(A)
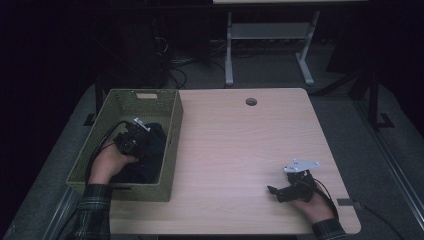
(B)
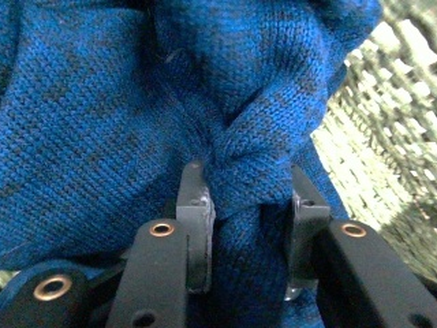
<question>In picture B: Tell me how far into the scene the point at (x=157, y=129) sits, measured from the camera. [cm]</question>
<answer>Roughly 9.7 cm.</answer>
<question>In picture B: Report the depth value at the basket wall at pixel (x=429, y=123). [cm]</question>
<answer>Roughly 12.1 cm.</answer>
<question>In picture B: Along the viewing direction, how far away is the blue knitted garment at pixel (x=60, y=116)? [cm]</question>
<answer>Roughly 8.3 cm.</answer>
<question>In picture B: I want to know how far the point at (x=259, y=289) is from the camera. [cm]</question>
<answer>Roughly 7.9 cm.</answer>
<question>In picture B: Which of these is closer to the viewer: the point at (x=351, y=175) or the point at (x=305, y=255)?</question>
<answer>The point at (x=305, y=255).</answer>
